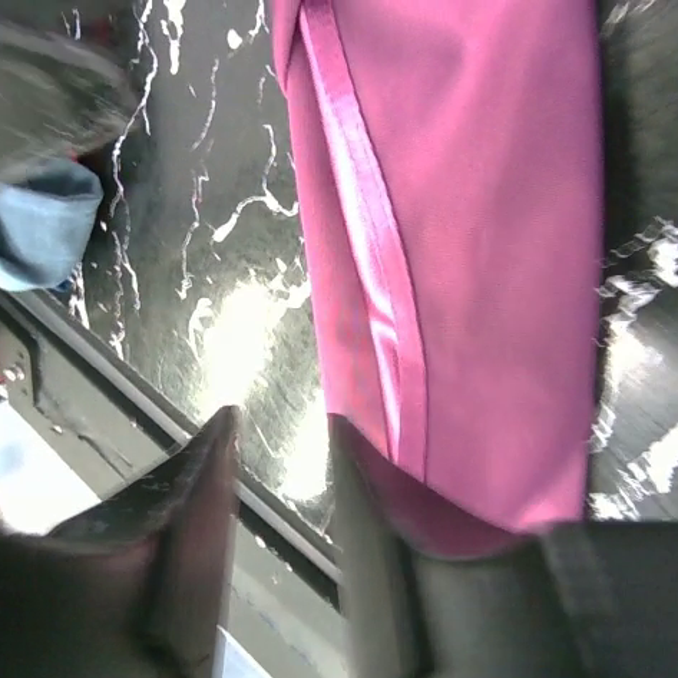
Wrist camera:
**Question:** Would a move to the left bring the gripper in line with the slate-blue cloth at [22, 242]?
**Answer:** yes

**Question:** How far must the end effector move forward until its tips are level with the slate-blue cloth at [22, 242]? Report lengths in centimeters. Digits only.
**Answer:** 13.9

